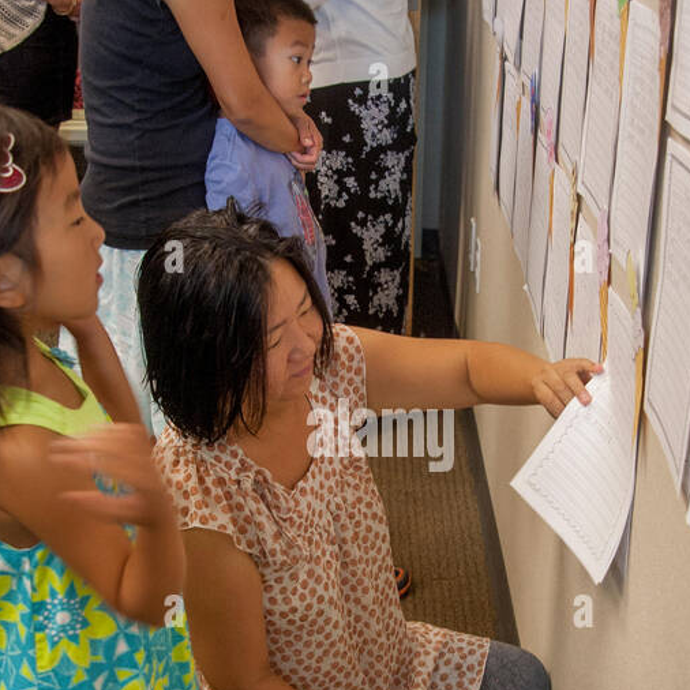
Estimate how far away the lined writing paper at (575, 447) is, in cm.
141.0
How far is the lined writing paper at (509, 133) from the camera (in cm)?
231.1
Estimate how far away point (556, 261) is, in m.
1.71
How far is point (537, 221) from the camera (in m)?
1.91
